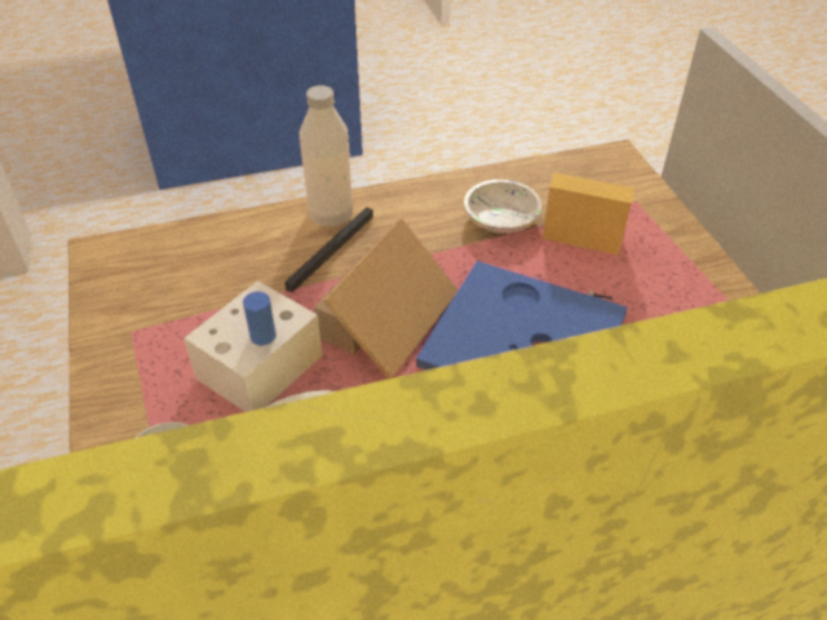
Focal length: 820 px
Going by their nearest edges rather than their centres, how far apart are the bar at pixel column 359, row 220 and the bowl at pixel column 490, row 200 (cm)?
11.7
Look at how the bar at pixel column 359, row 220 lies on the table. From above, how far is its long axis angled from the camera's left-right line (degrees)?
57
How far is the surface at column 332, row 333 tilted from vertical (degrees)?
0
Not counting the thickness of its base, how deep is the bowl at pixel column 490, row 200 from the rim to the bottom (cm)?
2.0
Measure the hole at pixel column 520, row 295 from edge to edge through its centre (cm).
4.4
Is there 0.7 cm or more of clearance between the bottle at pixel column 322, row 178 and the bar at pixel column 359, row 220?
Yes
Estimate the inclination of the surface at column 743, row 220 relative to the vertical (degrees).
0
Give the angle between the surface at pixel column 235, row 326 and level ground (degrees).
0
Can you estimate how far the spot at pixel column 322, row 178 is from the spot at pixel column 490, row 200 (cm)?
22.5
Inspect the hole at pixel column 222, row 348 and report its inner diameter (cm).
1.7
